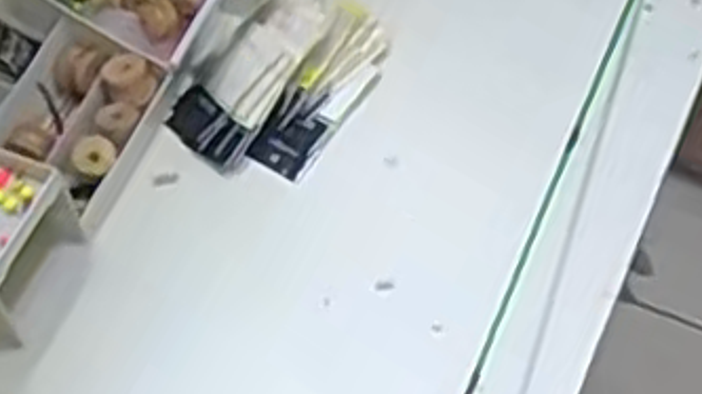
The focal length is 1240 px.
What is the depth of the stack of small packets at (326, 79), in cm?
94.9
